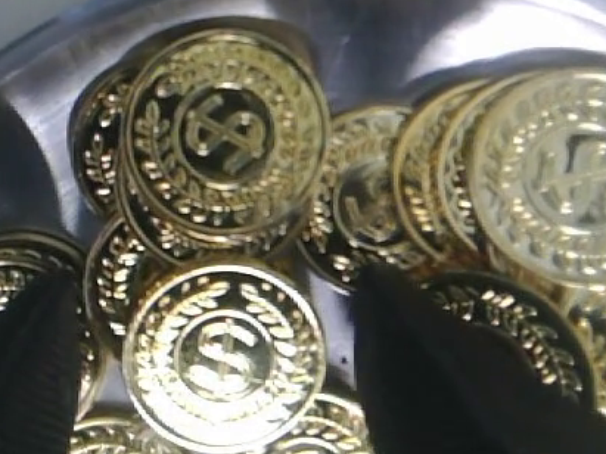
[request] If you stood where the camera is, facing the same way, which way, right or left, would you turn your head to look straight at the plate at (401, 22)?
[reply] right
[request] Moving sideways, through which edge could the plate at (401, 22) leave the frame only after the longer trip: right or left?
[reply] left
